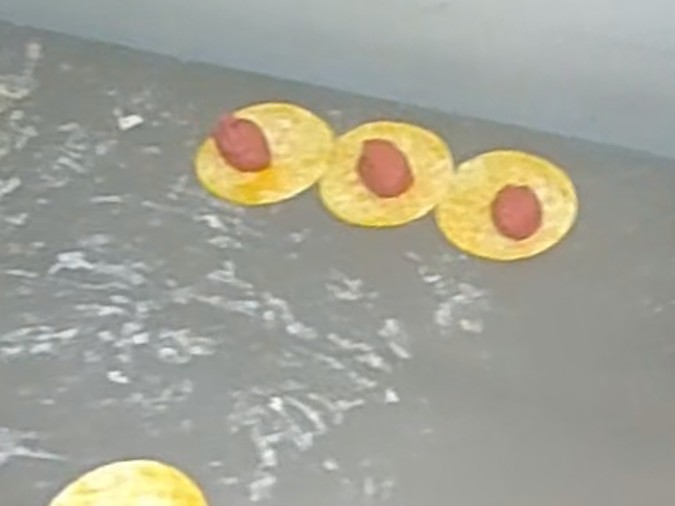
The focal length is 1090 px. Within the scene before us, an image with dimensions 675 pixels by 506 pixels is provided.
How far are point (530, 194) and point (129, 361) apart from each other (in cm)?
26.4

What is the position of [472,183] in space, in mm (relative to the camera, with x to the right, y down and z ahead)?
(86, -44, 694)

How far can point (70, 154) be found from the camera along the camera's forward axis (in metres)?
0.730

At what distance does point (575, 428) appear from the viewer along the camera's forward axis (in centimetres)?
58.7

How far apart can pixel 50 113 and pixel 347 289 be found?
252 millimetres

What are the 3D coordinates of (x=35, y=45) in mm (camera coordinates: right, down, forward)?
(-212, -146, 790)

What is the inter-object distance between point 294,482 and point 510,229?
209mm

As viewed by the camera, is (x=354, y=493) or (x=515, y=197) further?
(x=515, y=197)

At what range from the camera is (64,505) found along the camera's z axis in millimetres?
578

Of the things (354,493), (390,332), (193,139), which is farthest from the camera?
(193,139)

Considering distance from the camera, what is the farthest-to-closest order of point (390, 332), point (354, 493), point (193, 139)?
1. point (193, 139)
2. point (390, 332)
3. point (354, 493)

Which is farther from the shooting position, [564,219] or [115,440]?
[564,219]

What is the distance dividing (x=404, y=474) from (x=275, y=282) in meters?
0.147

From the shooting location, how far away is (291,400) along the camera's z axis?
608mm

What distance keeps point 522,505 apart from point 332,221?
0.221 m

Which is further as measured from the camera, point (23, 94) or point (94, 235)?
point (23, 94)

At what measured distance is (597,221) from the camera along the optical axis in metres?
0.673

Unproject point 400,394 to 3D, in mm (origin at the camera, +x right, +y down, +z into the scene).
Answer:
(36, 79, 609)

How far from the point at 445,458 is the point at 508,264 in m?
0.138

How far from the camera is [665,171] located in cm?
70.3

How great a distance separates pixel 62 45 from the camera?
0.787 metres

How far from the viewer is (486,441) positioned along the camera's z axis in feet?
1.923

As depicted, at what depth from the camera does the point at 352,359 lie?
0.622m
